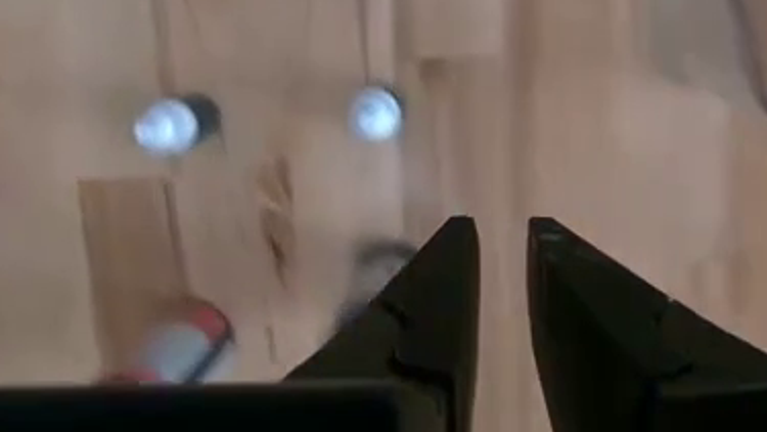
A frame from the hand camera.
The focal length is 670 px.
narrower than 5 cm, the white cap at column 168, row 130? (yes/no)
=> Yes
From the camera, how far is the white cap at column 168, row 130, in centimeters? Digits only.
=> 22.8
